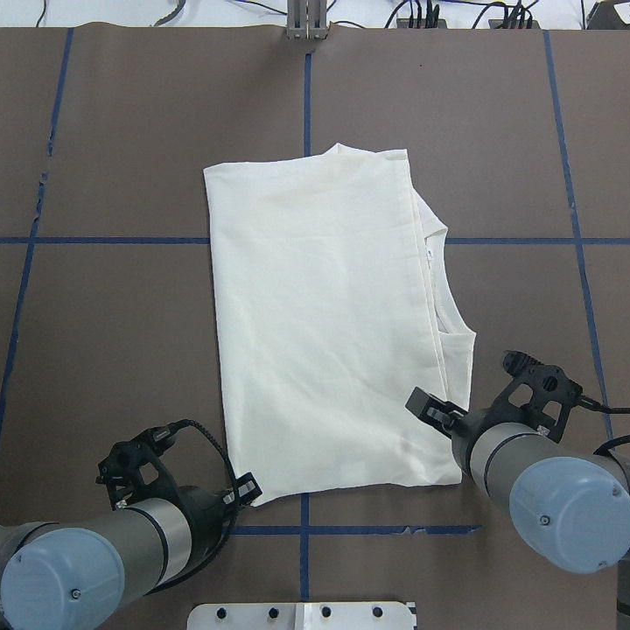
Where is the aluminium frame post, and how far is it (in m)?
(306, 19), 0.991 m
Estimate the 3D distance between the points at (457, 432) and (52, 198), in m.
0.689
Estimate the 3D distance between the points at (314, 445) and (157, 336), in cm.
27.0
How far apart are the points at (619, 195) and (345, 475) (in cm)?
59.6
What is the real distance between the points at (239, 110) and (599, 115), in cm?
57.8
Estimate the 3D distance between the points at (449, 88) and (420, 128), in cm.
8.9
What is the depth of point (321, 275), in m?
0.867
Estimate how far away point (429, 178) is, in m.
0.937
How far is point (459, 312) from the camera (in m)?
0.858
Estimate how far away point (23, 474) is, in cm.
77.9
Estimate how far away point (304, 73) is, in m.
1.012
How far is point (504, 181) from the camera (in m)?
0.938
